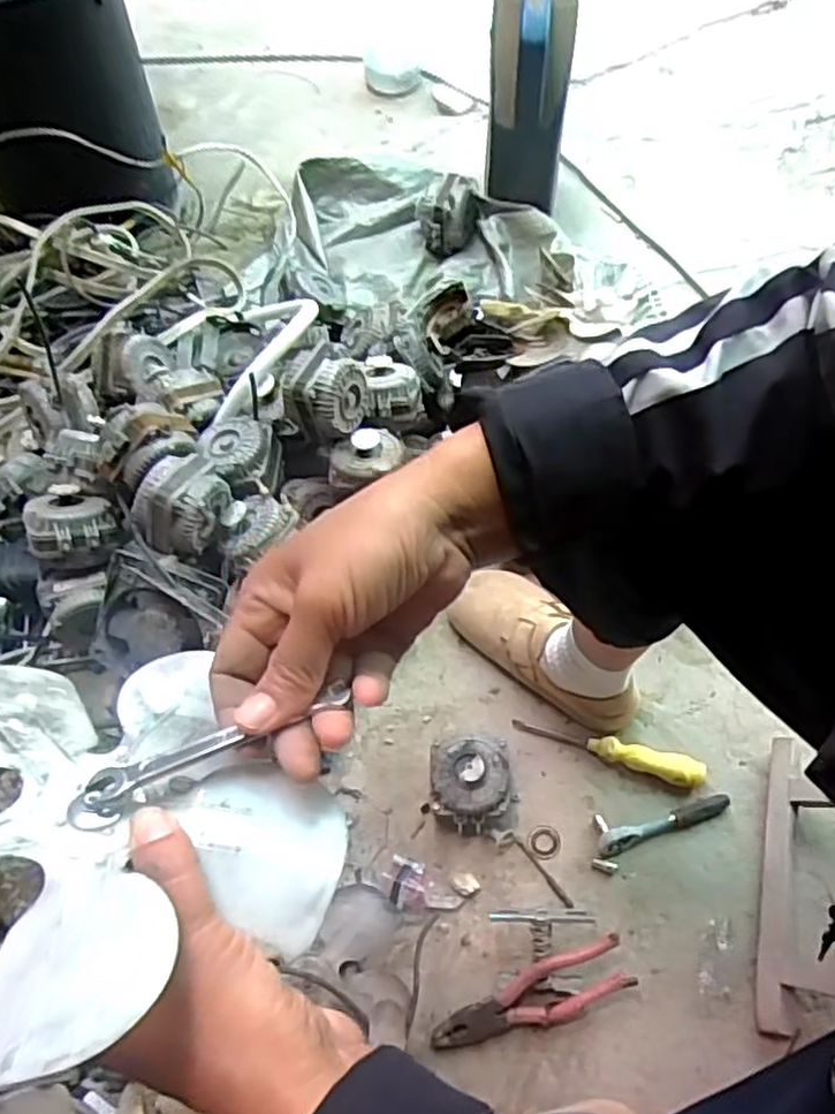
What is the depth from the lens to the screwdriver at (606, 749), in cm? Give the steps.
Opposite edges: (514, 719), (706, 782)
Physical span across the line of sight ≈ 22.0 cm
Span in pixels = sqrt((706 - 514)^2 + (782 - 719)^2) = 202 px
Focal length ≈ 750 px
Depth = focal length * physical span / span in pixels = 750 * 22.0 / 202 = 81.7 cm
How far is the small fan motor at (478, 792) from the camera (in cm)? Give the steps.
Opposite edges: (472, 735), (472, 837)
Physical span across the line of sight ≈ 10.5 cm
Span in pixels = 837 - 735 = 102 px
Depth = focal length * physical span / span in pixels = 750 * 10.5 / 102 = 77.2 cm
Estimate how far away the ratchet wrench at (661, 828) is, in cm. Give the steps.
Opposite edges: (598, 838), (730, 806)
Physical span across the line of sight ≈ 14.2 cm
Span in pixels = sqrt((730 - 598)^2 + (838 - 806)^2) = 136 px
Depth = focal length * physical span / span in pixels = 750 * 14.2 / 136 = 78.3 cm
